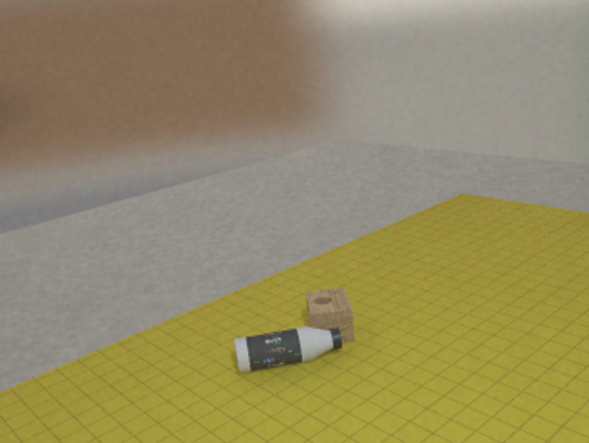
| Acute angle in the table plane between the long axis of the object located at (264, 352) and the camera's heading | 82° |
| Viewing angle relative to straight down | 72° |
